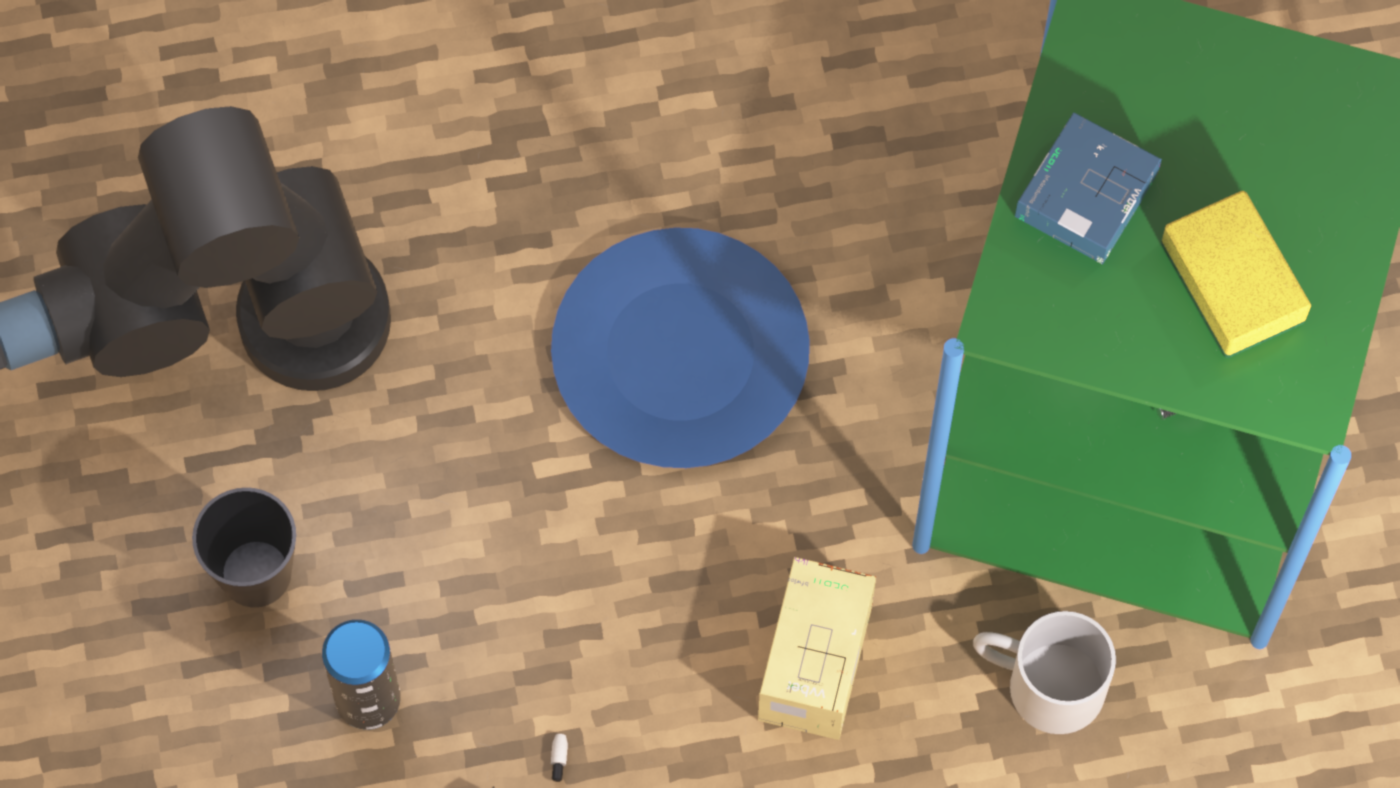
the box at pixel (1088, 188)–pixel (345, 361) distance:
0.72 m
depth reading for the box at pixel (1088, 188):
2.94 m
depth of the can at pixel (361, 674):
3.16 m
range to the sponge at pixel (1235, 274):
2.91 m
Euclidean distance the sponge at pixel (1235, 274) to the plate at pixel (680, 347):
0.63 m
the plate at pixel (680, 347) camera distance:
3.40 m
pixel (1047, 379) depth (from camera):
3.15 m
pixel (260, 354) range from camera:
3.36 m
